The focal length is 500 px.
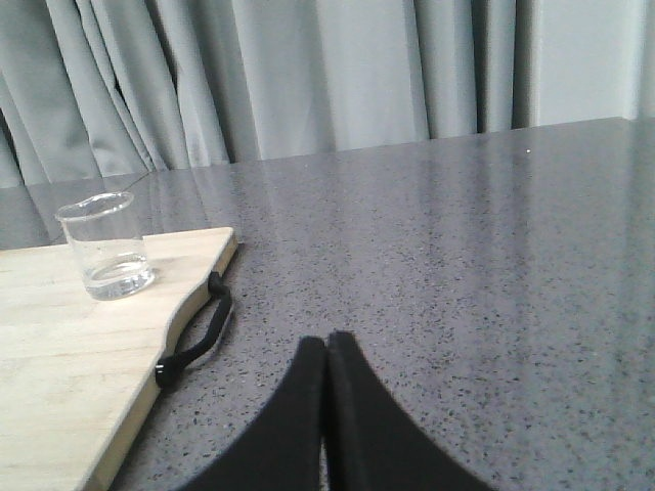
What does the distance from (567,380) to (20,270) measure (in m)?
0.404

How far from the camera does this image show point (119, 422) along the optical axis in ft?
0.727

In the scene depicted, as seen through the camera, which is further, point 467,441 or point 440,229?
point 440,229

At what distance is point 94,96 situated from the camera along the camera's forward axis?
70.8cm

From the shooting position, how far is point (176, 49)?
685mm

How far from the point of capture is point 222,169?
71.3 cm

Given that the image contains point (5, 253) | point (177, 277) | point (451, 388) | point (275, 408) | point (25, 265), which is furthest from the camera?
point (5, 253)

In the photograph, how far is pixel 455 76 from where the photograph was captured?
26.77 inches

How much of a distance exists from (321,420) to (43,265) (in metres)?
0.392

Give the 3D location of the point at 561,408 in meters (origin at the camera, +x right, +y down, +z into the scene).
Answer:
(0.099, 0.075, 0.218)

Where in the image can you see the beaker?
[105, 247]

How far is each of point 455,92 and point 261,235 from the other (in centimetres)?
38.3

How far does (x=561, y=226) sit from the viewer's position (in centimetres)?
38.8

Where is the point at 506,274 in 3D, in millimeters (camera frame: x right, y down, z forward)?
(115, 26, 331)

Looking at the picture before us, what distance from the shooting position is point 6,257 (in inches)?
17.36

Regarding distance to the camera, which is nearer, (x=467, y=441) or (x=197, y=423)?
(x=467, y=441)

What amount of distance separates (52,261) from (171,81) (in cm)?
38.4

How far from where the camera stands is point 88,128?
0.745 m
